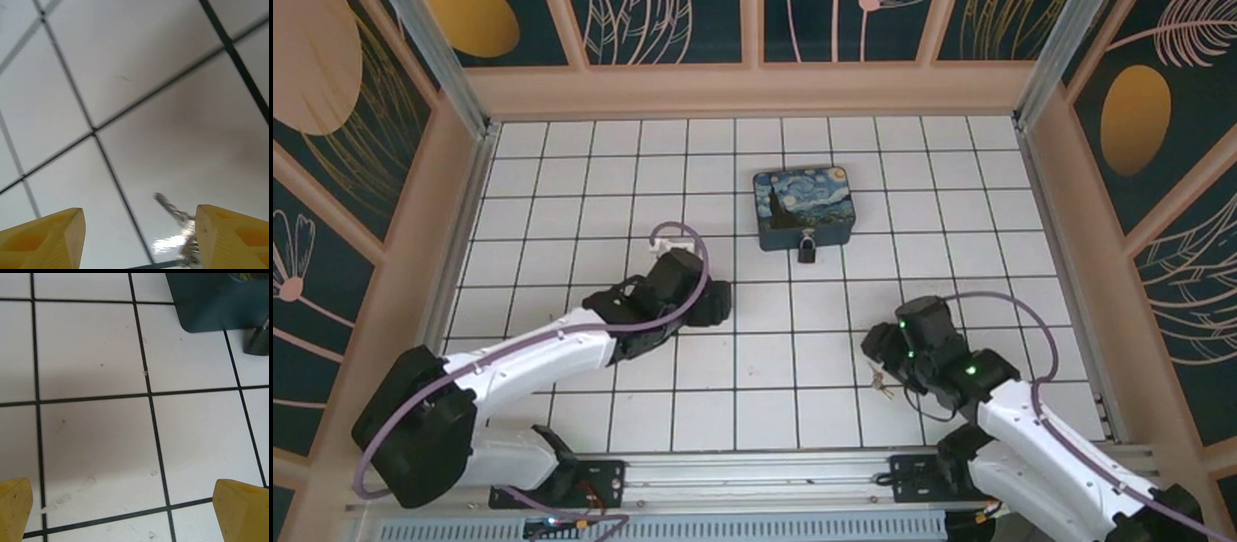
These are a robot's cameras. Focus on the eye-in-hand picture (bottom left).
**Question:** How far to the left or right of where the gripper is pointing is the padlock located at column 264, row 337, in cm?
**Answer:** Right 14.5 cm

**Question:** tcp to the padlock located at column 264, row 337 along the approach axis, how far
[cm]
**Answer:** 16.4 cm

